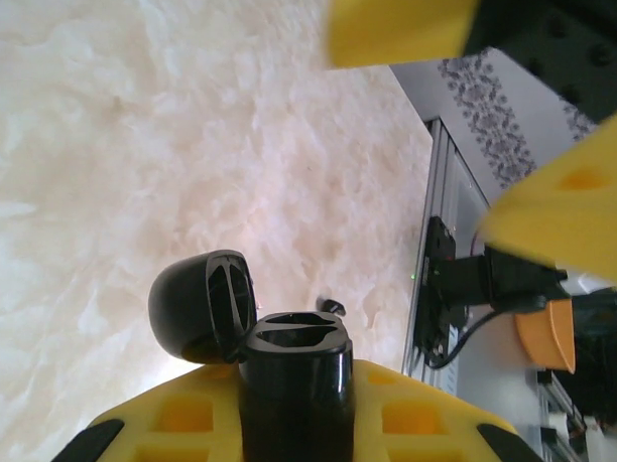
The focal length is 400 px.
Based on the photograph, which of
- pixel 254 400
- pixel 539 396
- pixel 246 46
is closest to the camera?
pixel 254 400

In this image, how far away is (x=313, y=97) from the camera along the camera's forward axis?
400 millimetres

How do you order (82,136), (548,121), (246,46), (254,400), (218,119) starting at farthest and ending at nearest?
1. (548,121)
2. (246,46)
3. (218,119)
4. (82,136)
5. (254,400)

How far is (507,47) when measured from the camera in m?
0.147

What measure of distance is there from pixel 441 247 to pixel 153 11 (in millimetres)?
439

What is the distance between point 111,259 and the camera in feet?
0.695

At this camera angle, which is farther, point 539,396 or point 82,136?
point 539,396

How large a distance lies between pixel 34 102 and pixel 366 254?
307mm

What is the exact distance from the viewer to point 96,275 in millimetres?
204

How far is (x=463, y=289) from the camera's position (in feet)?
1.578

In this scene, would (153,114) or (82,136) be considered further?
(153,114)

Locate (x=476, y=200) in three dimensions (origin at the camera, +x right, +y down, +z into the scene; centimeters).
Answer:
(31.2, -5.6, 74.5)

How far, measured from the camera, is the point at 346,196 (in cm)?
40.7

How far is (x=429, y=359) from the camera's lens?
460 mm

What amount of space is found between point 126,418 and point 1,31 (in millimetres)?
223

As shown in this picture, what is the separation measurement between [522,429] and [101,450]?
79.7 cm

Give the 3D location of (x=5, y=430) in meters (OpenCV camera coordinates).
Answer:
(-0.129, 0.085, 0.162)

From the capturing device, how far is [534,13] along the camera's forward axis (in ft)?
0.436

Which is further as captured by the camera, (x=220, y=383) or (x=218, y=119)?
(x=218, y=119)

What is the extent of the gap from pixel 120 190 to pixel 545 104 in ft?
2.106

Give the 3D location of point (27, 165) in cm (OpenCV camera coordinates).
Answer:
(-13.9, -3.2, 19.0)

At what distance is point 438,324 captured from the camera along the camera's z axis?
49.1 cm

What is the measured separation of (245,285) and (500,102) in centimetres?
67.0
